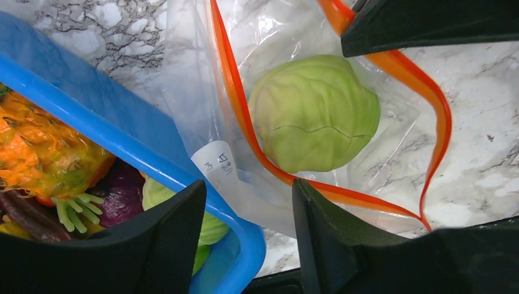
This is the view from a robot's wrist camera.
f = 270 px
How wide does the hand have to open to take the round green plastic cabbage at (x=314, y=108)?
approximately 82 millimetres
